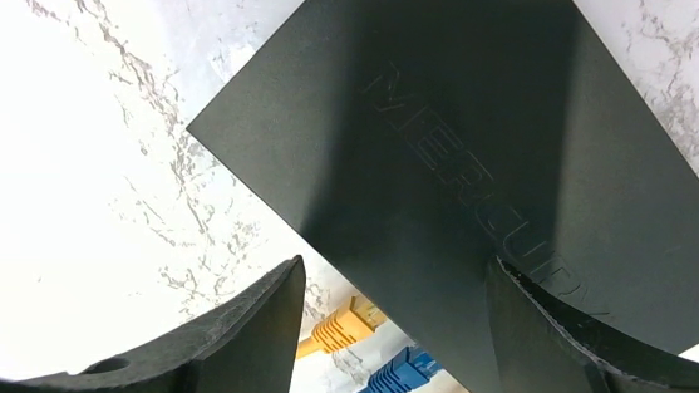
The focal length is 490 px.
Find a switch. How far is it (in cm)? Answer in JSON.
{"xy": [502, 103], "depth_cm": 13.0}
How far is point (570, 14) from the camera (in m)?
0.12
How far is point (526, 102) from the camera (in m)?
0.13
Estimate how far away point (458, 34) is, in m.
0.12
